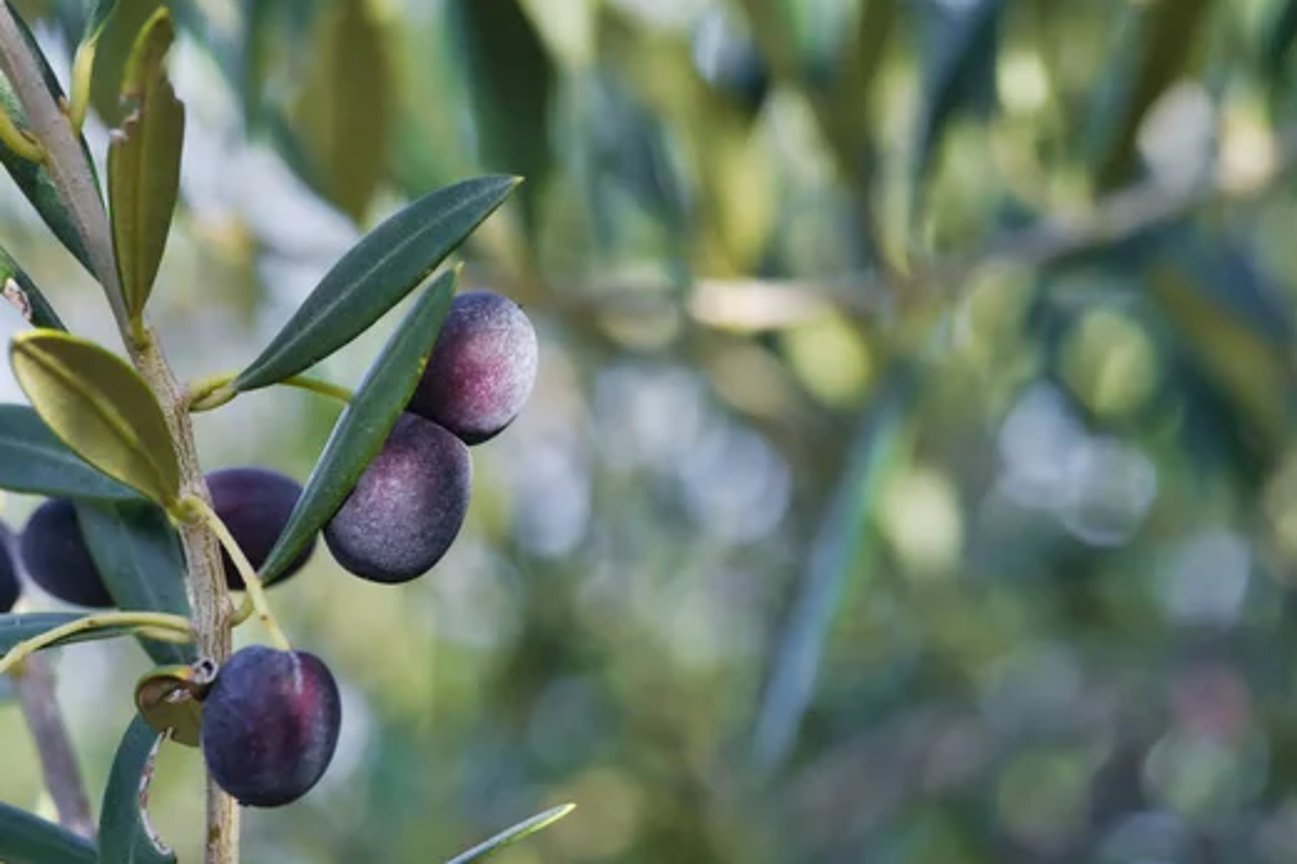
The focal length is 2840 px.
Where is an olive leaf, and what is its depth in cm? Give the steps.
Location: (364, 424)
Edge pixels: (270, 581), (456, 267)
Span in pixels = sqrt((456 - 270)^2 + (581 - 267)^2) = 365 px
Physical span: about 4.1 cm
Depth = focal length * physical span / span in pixels = 2840 * 4.1 / 365 = 31.9 cm
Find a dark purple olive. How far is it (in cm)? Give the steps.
Location: (404, 504)
Edge pixels: (359, 576), (449, 432)
Span in pixels = sqrt((449 - 359)^2 + (576 - 432)^2) = 170 px
Physical span: about 2.0 cm
Depth = focal length * physical span / span in pixels = 2840 * 2.0 / 170 = 33.4 cm
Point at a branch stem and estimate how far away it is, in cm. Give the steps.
Location: (240, 566)
Edge pixels: (197, 499), (290, 648)
Span in pixels = sqrt((290 - 197)^2 + (648 - 499)^2) = 176 px
Physical span: about 1.9 cm
Depth = focal length * physical span / span in pixels = 2840 * 1.9 / 176 = 30.7 cm
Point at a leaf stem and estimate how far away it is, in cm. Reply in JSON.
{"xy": [75, 631], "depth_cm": 31.7}
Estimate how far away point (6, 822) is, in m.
0.37
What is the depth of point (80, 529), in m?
0.38
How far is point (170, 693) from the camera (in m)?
0.33
